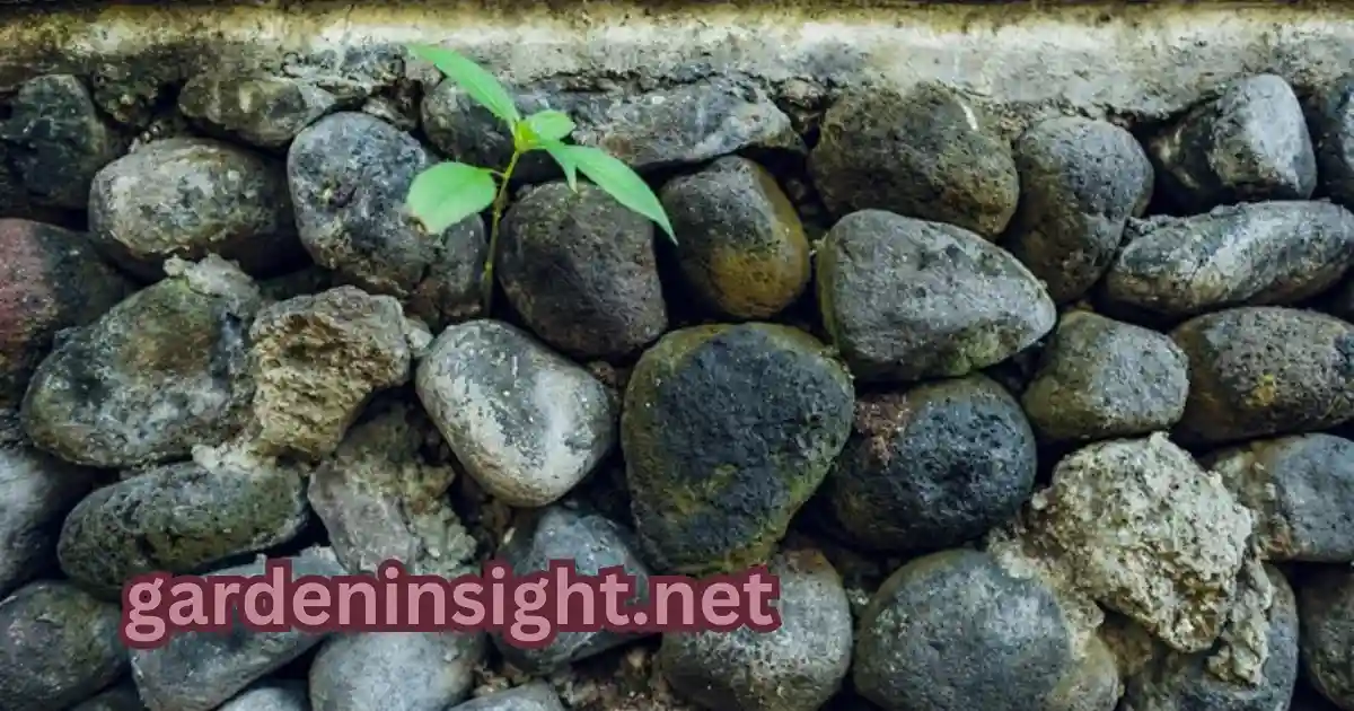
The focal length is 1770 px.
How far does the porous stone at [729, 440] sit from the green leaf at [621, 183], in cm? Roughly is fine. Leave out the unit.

15

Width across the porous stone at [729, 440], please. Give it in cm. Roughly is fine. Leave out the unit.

11

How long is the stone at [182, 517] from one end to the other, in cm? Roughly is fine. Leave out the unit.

13

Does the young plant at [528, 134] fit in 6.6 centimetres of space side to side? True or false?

False

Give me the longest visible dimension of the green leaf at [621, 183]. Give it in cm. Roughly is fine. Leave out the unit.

7

